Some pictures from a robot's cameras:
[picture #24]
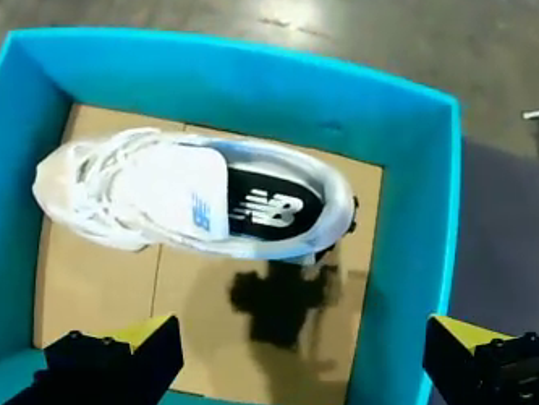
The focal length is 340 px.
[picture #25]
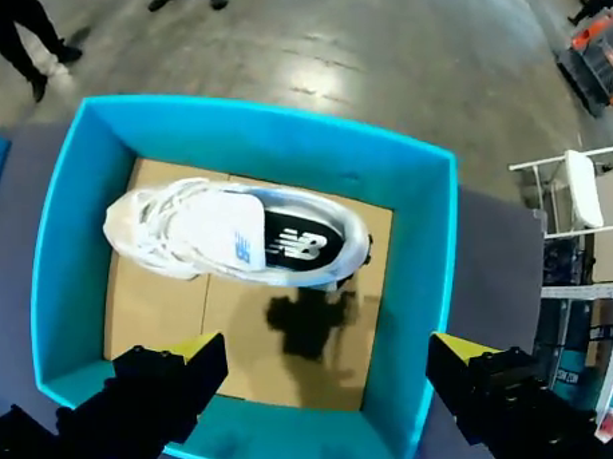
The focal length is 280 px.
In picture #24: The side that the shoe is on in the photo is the left.
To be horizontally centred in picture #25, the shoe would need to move right.
